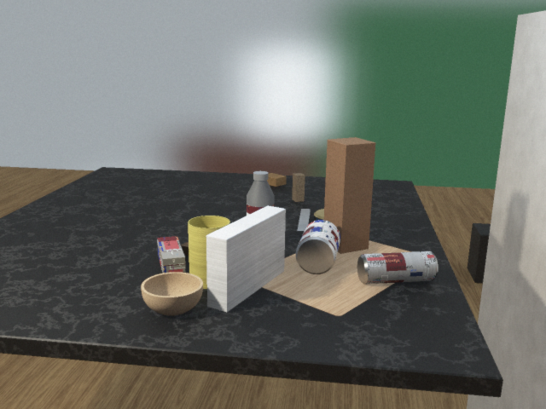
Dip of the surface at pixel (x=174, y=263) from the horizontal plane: 90°
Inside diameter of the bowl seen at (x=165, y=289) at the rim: 8.8 centimeters
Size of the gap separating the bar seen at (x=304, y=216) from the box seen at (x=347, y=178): 5.7 centimeters
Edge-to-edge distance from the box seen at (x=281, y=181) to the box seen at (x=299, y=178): 14.4 centimeters
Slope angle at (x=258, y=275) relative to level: 90°
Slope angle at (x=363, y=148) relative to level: 89°
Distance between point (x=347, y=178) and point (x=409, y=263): 21.3 centimeters
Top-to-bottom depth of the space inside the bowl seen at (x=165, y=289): 3.9 centimeters
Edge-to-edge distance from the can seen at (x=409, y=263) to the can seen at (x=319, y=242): 3.9 centimeters
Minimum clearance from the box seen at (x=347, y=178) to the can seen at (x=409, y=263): 11.6 centimeters
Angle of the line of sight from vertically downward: 74°
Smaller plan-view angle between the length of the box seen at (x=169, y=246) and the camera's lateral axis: 74°
